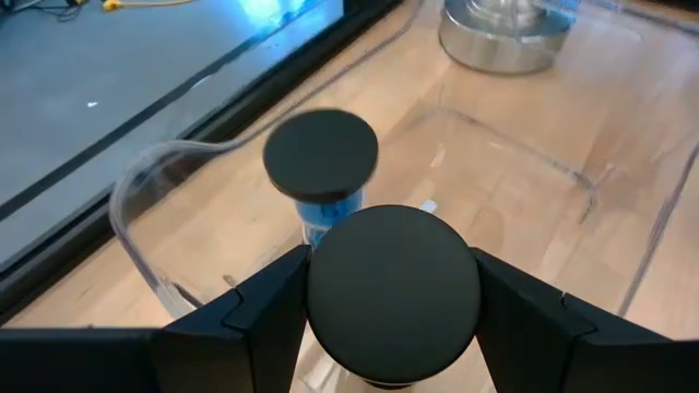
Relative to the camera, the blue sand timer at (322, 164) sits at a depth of 14 cm.
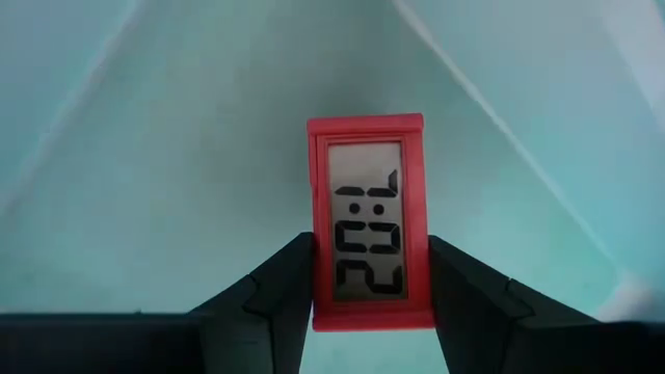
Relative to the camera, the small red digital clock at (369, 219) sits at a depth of 10 cm.
